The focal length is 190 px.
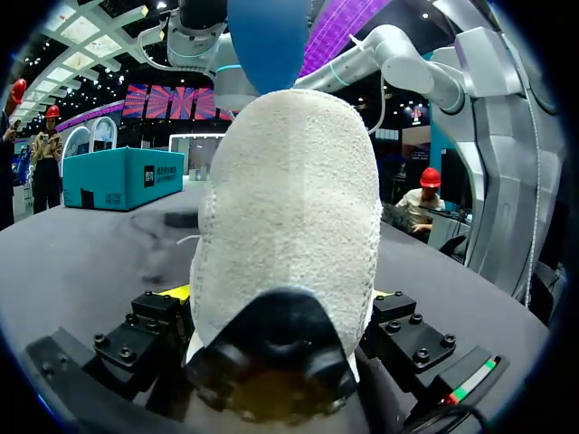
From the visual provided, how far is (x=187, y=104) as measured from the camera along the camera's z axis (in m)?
4.377

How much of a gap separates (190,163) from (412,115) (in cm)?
607.8

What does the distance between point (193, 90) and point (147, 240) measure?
6.062 m

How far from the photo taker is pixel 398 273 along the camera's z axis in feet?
0.630

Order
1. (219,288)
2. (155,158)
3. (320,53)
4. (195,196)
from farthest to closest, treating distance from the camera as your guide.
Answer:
1. (320,53)
2. (195,196)
3. (155,158)
4. (219,288)

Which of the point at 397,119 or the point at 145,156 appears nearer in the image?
the point at 145,156

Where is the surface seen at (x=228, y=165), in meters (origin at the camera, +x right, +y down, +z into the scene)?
(-0.018, -0.016, 0.059)

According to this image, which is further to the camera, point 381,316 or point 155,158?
point 155,158

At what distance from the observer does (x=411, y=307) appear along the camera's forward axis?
0.067 meters

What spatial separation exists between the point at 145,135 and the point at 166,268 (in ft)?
19.689

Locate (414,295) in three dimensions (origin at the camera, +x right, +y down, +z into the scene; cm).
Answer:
(13.3, 7.9, 14.7)

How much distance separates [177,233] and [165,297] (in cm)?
21.5

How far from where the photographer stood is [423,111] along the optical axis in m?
3.039

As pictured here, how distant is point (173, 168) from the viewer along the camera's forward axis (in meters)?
0.548

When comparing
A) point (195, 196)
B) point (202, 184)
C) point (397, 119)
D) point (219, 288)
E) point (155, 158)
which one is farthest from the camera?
point (397, 119)

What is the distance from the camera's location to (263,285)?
0.051 metres

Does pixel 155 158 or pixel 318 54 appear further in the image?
pixel 318 54

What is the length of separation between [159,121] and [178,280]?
5986 mm

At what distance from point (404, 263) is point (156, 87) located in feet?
21.392

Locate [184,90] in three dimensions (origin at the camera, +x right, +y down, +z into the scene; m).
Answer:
(-2.900, -3.705, 4.183)

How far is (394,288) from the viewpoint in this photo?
161 millimetres

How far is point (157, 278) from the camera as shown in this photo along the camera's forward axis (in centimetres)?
14.6

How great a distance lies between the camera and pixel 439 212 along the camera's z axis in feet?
2.933
